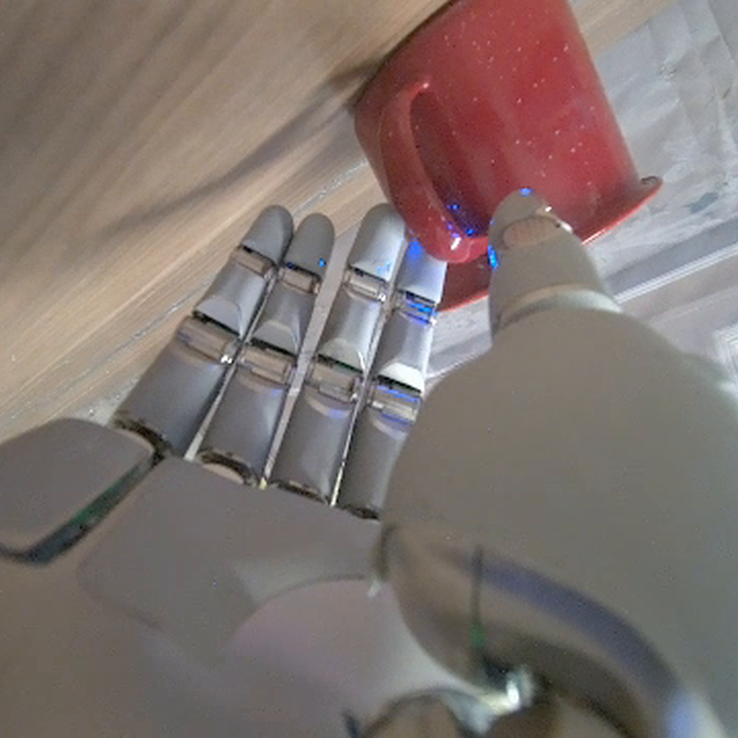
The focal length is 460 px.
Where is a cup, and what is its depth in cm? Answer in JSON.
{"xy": [486, 121], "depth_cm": 14.1}
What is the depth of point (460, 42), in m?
0.136
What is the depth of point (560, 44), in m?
0.137
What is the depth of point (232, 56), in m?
0.102
